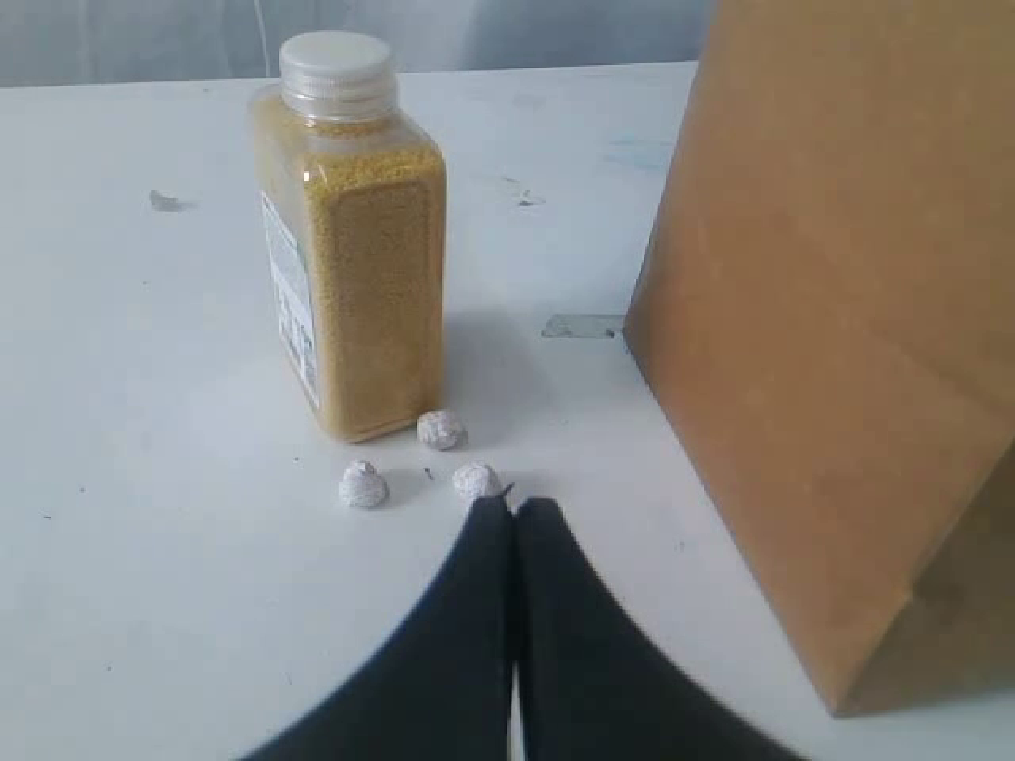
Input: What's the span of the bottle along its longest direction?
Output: 6.3 inches.
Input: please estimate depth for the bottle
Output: 10.7 inches.
